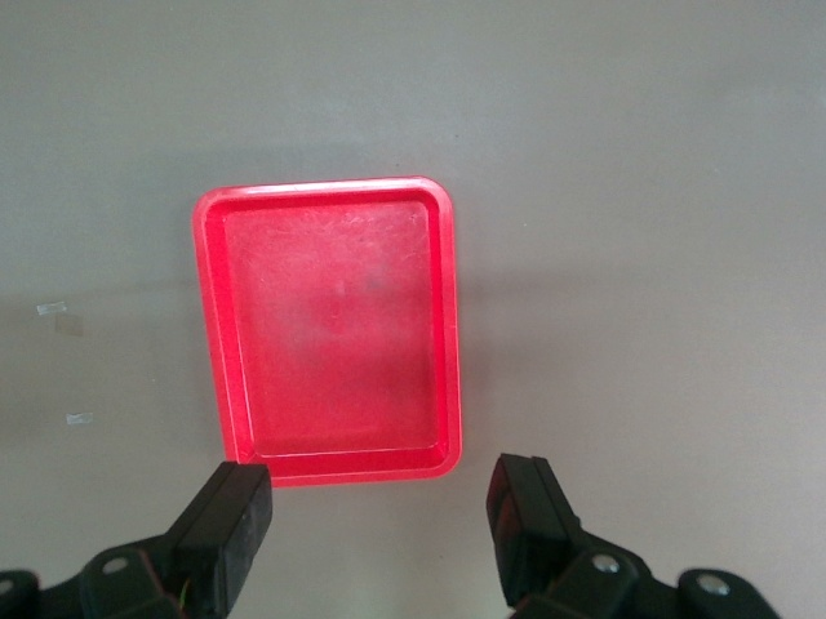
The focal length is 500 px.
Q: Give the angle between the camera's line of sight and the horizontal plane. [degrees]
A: 78 deg.
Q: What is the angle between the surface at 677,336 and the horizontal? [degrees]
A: 0 deg.
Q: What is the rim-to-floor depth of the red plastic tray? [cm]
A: 3 cm.
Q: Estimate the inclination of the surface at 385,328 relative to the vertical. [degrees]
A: 90 deg.
